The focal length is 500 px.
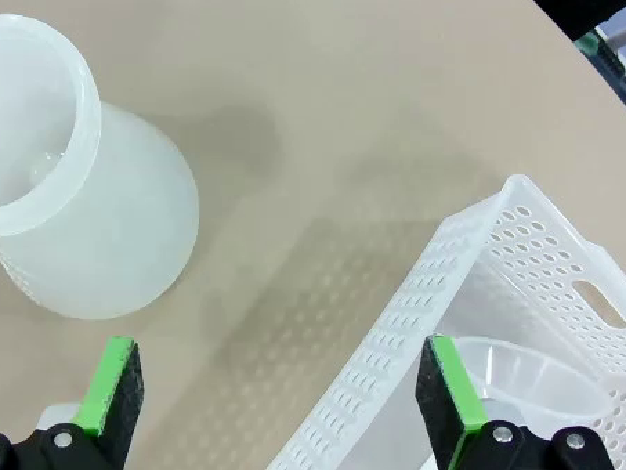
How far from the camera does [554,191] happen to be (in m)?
0.322

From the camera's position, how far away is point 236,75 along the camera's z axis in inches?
10.56

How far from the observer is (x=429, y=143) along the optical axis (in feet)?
0.974

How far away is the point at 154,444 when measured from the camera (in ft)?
0.800

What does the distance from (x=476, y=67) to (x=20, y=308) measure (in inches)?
12.42

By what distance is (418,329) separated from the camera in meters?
0.212

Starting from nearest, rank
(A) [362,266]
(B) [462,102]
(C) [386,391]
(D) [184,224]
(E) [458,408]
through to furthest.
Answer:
(E) [458,408], (C) [386,391], (D) [184,224], (A) [362,266], (B) [462,102]

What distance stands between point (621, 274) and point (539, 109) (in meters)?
0.134

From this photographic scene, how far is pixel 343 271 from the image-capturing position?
0.277m

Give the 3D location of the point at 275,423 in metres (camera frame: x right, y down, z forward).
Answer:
(-0.019, 0.104, 0.261)

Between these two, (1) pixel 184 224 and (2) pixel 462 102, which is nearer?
(1) pixel 184 224

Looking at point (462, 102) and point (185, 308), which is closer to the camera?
point (185, 308)

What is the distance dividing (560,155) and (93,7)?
1.059 feet

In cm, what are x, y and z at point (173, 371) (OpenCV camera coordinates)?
(-7.2, 7.2, 24.9)

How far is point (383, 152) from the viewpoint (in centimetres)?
28.8

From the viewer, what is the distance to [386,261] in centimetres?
28.4

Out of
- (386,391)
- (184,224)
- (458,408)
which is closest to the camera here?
(458,408)

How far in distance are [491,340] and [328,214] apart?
133mm

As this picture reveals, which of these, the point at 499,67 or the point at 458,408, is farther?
the point at 499,67

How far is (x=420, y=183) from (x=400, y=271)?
0.054m

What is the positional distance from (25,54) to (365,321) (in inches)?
8.93

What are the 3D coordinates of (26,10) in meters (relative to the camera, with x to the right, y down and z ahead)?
(-0.166, -0.131, 0.237)

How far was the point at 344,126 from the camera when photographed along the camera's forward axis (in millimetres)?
283
